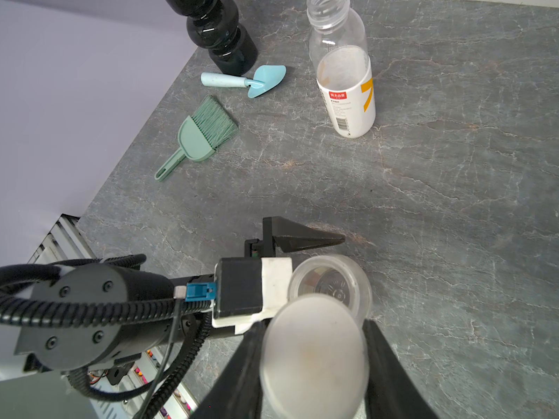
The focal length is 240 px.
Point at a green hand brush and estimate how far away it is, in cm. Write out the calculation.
Pixel: (207, 128)
Endpoints: (156, 171), (226, 111)
Size in the image = sqrt((226 - 156)^2 + (171 - 111)^2) = 92 px
True size: about 18.3 cm
Depth = focal length * true size / size in the image = 240 * 18.3 / 92 = 47.7 cm
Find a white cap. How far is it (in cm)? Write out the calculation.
Pixel: (314, 365)
Endpoints: (261, 356), (367, 356)
Size in the image = 367 - 261 = 106 px
True size: about 3.6 cm
Depth = focal length * true size / size in the image = 240 * 3.6 / 106 = 8.2 cm
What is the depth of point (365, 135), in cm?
36.7
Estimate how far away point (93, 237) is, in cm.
49.3
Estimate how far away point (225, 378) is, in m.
0.07
